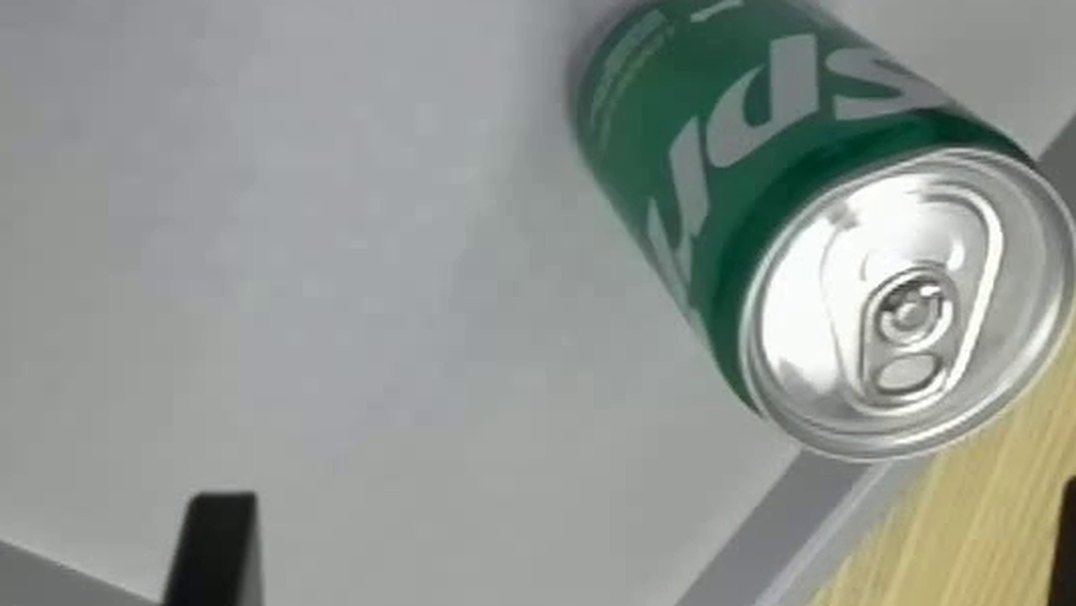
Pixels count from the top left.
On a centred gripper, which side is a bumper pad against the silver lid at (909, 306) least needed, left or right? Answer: left
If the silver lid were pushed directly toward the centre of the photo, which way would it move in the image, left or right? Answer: left
